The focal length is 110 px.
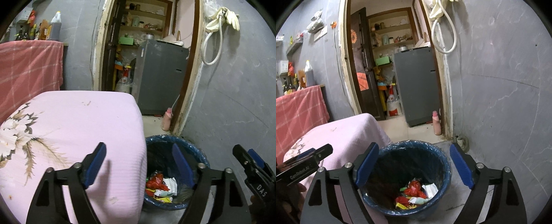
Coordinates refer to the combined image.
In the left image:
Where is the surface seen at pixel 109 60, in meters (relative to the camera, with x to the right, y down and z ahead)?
(-0.379, -0.735, 1.231)

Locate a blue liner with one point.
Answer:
(189,146)

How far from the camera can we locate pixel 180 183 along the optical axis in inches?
14.82

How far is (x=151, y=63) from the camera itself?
0.937 meters

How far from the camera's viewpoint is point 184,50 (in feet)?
2.944

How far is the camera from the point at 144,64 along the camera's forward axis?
93.7cm

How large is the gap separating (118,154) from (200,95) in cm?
81.6

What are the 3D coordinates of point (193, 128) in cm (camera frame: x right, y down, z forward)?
(49.1, 10.8, 85.9)

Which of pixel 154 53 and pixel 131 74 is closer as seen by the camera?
pixel 154 53

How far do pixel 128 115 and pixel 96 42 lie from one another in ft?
1.898

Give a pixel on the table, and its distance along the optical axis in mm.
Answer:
(69, 120), 202 mm

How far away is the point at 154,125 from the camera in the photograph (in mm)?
1125

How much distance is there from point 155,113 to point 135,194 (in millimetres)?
1164

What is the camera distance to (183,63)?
38.11 inches

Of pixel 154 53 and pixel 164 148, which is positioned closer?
pixel 164 148

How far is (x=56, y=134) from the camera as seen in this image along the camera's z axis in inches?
6.14

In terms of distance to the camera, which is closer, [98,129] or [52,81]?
[98,129]

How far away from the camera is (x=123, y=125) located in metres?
0.218

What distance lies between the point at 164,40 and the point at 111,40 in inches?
33.20
